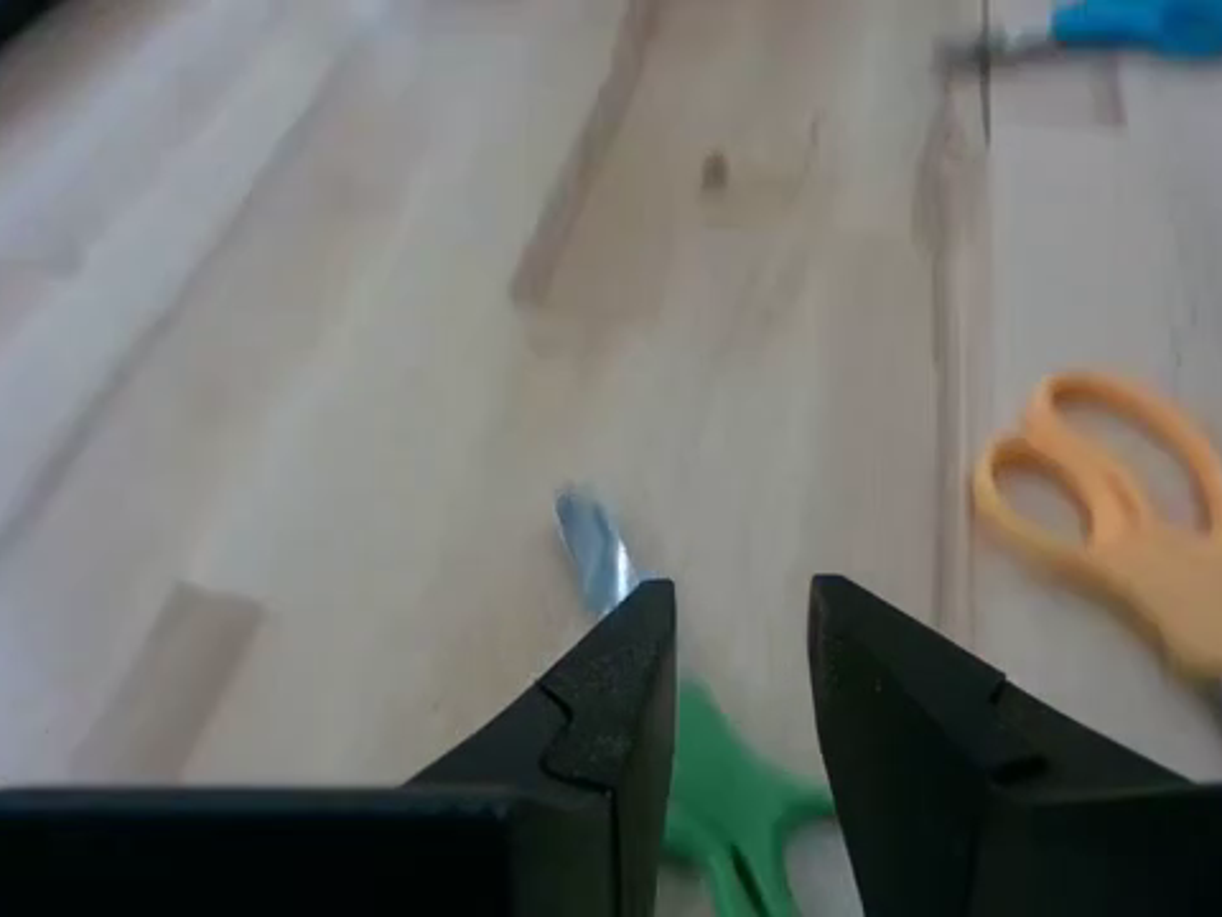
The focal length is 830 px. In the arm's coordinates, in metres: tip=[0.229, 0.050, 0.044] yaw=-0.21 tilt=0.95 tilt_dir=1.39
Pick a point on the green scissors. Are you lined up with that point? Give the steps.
Green scissors: at (742, 803)
Spot straight below the gripper: (732, 737)
Offset right in the picture ≈ 0.002 m
Offset up in the picture ≈ -0.012 m
Picture right, in the arm's axes = (cos(yaw), sin(yaw)) = (cos(-0.21), sin(-0.21)) = (0.978, -0.208)
Picture up, in the arm's axes = (-sin(yaw), cos(yaw)) = (0.208, 0.978)
Move = offset right × picture right + offset up × picture up = 0.002 × (0.978, -0.208) + (-0.012) × (0.208, 0.978) = (-0.001, -0.012) m
New position = tip + move = (0.229, 0.050) + (-0.001, -0.012) = (0.228, 0.038) m
Distance to move = √((-0.001)² + (-0.012)²) = 0.012 m
Lined up (within 0.02 m)? 0.012 < 0.02, so yes
